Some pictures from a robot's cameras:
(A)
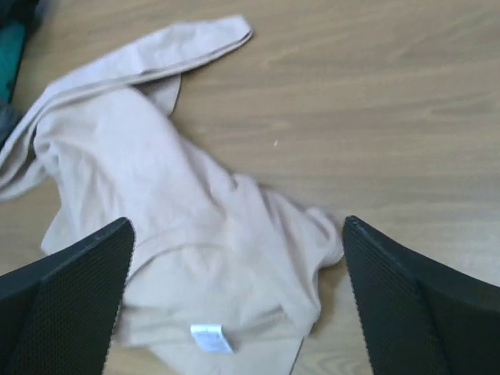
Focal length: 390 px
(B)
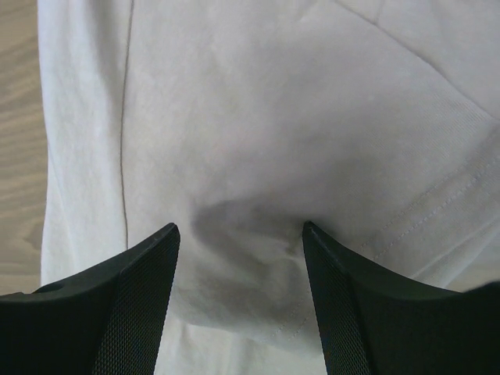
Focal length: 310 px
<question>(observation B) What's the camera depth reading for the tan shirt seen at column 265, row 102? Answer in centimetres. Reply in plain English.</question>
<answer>I'd estimate 13.8 centimetres.</answer>
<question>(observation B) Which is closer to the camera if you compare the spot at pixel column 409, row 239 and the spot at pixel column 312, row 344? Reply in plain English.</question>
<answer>The spot at pixel column 409, row 239, by the look of it.</answer>
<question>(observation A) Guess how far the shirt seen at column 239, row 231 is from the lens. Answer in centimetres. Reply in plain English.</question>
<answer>About 36.3 centimetres.</answer>
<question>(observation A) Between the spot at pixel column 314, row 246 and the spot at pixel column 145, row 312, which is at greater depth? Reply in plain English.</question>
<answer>The farther one is the spot at pixel column 145, row 312.</answer>
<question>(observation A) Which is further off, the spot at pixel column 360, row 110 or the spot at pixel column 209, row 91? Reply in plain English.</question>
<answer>The spot at pixel column 209, row 91.</answer>
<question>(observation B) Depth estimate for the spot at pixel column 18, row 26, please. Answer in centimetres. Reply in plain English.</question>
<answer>I'd estimate 17.9 centimetres.</answer>
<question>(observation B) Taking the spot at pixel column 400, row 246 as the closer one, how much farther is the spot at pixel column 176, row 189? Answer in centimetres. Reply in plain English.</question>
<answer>My estimate is 3.5 centimetres.</answer>
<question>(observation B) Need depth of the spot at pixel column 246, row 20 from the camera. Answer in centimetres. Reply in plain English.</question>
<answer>The spot at pixel column 246, row 20 sits about 13.3 centimetres away.</answer>
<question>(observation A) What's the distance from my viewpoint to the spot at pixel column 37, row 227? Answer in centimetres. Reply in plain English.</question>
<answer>Estimated at 49.9 centimetres.</answer>
